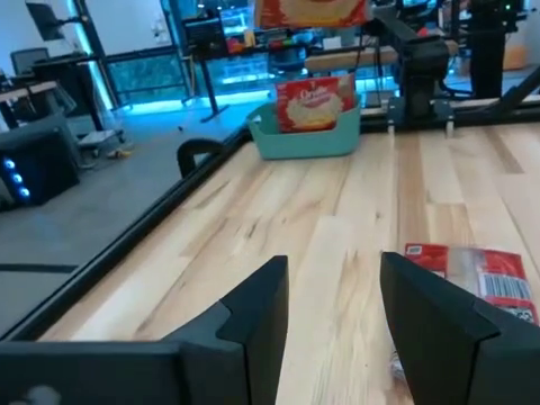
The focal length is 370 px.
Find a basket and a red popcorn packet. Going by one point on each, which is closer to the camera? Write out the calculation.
Basket: pixel (334, 142), depth ≈ 62.0 cm
Red popcorn packet: pixel (314, 99), depth ≈ 68.4 cm
Depths: 62.0 < 68.4
Closer: basket
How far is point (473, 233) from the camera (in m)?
0.389
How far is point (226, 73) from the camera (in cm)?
440.9
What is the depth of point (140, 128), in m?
4.597
